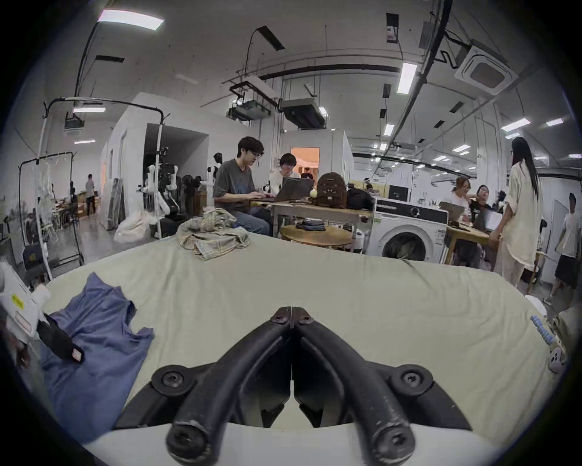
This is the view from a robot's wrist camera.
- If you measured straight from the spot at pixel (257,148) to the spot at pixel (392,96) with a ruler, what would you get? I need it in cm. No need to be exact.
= 666
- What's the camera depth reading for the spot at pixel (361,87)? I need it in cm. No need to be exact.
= 439
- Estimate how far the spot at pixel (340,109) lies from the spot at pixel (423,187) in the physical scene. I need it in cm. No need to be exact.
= 480
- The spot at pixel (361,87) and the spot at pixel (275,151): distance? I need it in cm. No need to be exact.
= 409
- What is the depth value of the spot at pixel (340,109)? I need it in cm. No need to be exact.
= 575
